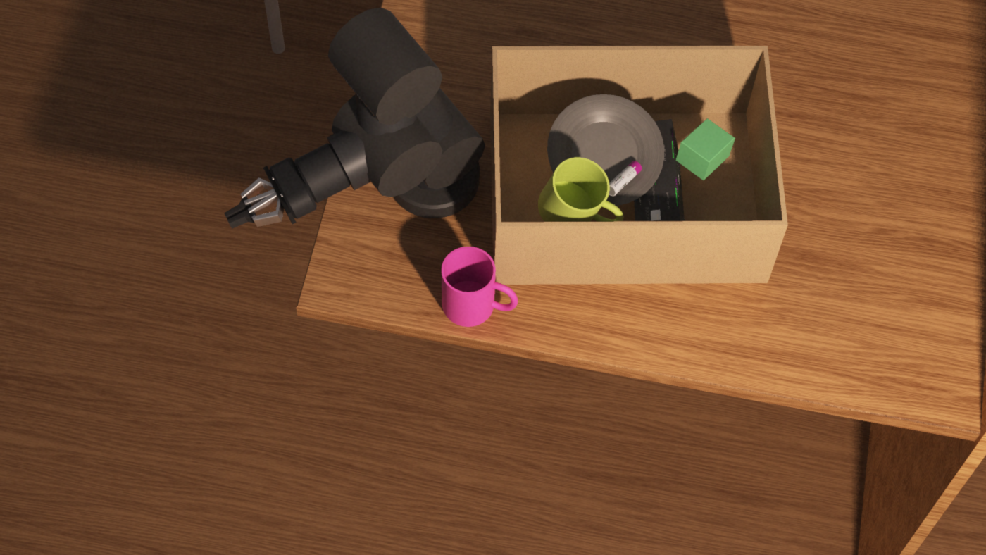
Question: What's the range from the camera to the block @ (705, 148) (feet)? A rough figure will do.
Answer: 8 feet

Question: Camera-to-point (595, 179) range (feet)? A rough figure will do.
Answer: 8 feet

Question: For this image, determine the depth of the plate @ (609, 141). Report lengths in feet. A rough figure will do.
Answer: 8 feet

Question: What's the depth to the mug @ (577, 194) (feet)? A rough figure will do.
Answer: 8 feet

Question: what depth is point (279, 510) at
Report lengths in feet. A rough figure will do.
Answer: 11 feet

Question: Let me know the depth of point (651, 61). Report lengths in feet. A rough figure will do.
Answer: 8 feet

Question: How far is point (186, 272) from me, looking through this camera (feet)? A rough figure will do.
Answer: 11 feet

